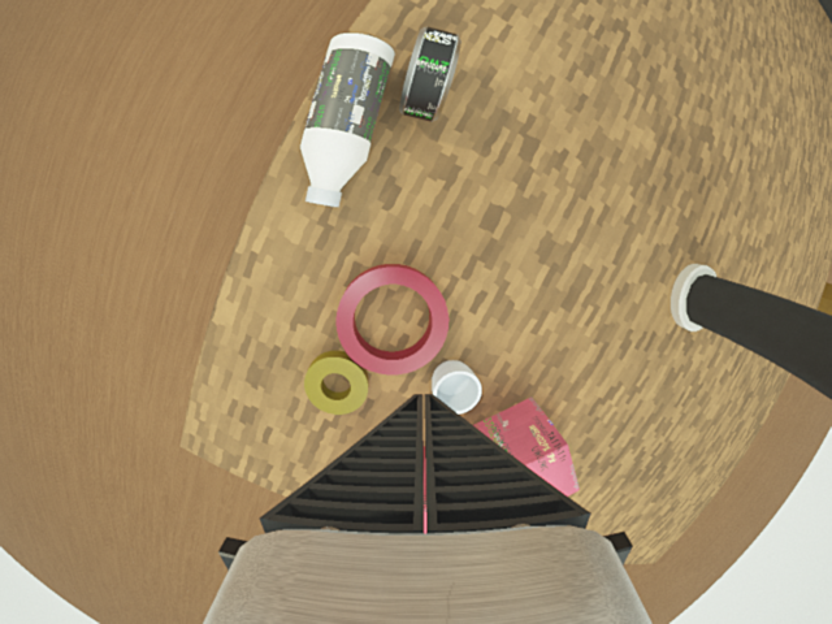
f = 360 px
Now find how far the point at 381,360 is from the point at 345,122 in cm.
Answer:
22
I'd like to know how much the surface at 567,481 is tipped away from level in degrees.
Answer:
0
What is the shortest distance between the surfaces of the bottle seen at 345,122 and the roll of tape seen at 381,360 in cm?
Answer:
7
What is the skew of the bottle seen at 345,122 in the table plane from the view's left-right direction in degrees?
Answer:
77
